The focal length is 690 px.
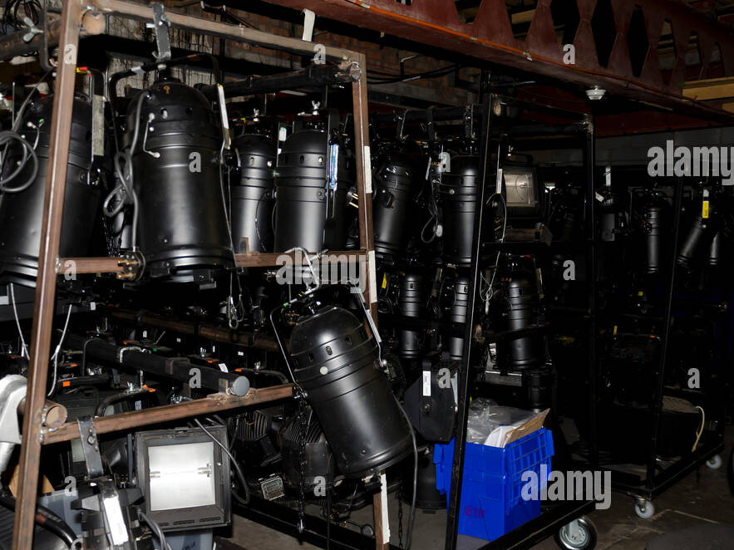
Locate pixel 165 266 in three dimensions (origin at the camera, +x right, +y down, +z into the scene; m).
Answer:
(-0.56, -0.02, 1.87)

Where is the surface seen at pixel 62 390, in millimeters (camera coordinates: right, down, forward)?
(-1239, 468, 2708)

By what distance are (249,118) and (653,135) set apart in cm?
689

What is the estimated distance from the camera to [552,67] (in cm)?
400

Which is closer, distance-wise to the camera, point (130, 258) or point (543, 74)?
point (130, 258)

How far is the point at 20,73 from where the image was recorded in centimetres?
490

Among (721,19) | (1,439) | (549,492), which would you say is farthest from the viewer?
(721,19)

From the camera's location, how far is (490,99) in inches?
125

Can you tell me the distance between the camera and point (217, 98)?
2288 millimetres

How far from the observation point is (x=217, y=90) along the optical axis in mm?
2244

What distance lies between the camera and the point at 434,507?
3.98 metres

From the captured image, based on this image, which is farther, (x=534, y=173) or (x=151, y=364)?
(x=534, y=173)

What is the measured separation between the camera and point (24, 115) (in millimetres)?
1896

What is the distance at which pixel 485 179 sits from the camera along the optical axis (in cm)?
311

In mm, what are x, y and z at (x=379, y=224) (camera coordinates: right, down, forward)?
(58, -247, 3441)

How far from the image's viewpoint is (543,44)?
3.86m

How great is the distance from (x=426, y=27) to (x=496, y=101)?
456 mm

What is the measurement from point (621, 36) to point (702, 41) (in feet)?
4.23

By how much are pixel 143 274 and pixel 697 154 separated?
25.1 ft

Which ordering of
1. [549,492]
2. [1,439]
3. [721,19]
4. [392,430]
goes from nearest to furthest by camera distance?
1. [1,439]
2. [392,430]
3. [549,492]
4. [721,19]

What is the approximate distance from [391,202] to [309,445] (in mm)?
1293

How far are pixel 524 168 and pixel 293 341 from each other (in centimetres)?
209

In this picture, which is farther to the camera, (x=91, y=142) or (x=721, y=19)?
(x=721, y=19)
